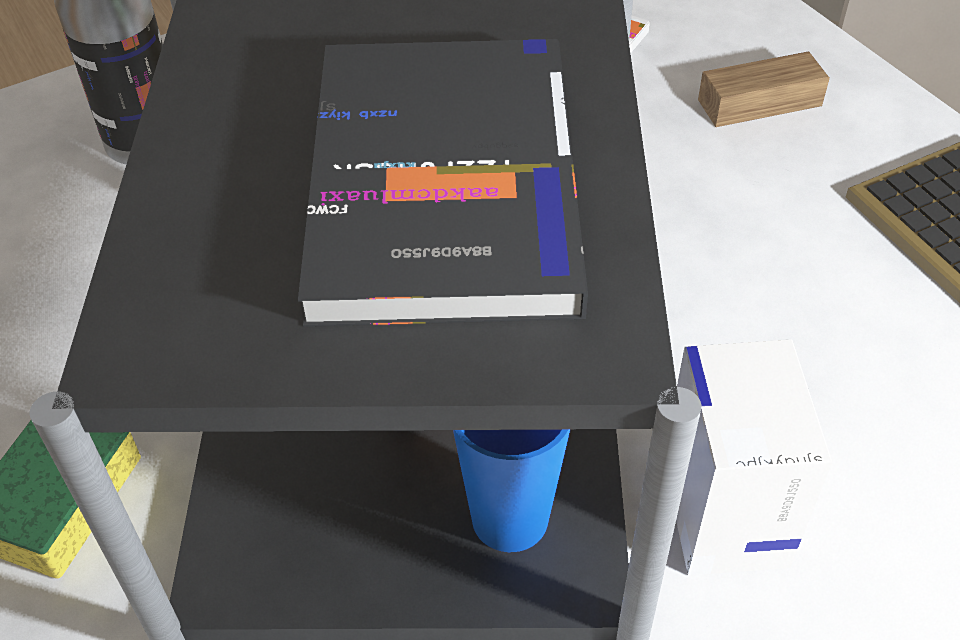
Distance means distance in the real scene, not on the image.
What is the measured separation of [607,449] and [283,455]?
0.677 ft

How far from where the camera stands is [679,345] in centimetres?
80.1

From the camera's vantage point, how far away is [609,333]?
50.9 centimetres

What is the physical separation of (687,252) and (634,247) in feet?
1.074

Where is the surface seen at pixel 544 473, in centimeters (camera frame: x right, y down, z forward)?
(3.4, 8.2, 60.7)

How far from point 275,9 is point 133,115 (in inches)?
10.51

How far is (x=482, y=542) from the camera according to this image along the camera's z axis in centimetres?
68.1

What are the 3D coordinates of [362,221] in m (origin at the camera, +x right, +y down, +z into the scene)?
(-0.055, -0.046, 0.532)

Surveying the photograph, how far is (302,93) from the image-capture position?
624 mm

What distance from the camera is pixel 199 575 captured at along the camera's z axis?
67.0cm

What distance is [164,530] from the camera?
27.95 inches

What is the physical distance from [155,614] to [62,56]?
87.59 inches

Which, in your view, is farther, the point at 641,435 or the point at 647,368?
the point at 641,435

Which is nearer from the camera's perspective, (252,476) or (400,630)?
(400,630)

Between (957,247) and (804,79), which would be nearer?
(957,247)

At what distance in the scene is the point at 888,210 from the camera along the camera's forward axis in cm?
86.6

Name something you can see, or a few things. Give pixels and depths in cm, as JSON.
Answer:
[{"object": "sponge", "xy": [47, 503], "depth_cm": 68.1}, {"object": "block", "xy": [762, 89], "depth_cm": 93.6}]

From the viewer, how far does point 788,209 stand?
88.8cm
